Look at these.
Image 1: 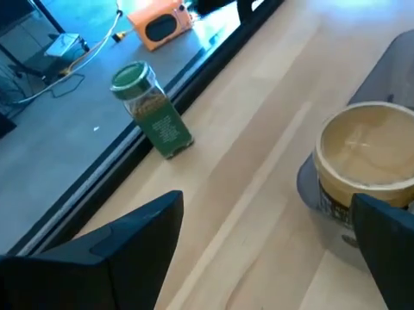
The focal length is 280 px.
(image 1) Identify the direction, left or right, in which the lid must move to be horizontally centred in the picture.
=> right
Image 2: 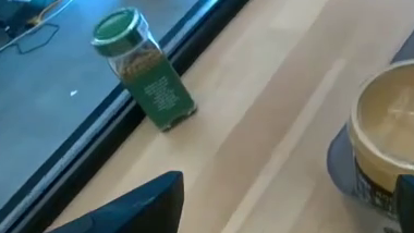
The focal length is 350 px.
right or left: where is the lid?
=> left
